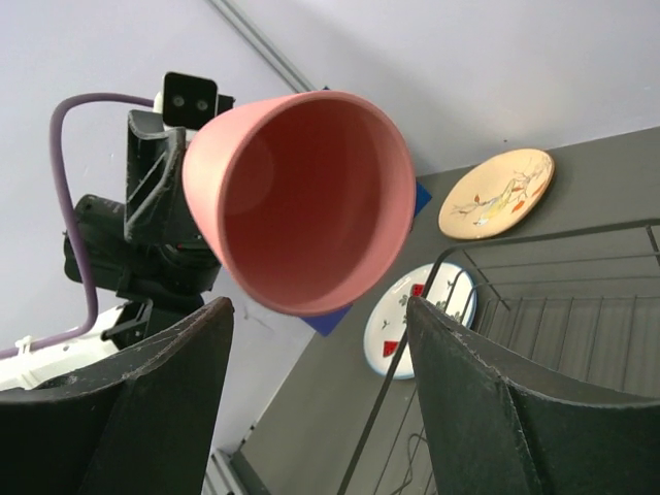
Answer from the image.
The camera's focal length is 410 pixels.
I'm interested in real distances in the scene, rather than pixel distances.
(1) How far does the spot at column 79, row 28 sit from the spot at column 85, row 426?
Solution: Estimated: 0.867m.
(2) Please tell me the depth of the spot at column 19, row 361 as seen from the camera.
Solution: Looks like 0.354m.
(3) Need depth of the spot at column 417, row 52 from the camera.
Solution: 0.668m from the camera.
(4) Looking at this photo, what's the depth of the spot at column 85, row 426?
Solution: About 0.057m.
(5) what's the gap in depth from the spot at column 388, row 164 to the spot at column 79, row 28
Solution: 0.552m.
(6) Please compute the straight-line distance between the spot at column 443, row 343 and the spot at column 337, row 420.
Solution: That's roughly 0.575m.
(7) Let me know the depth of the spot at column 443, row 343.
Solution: Close to 0.104m.
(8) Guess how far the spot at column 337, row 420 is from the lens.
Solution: Roughly 0.627m from the viewpoint.
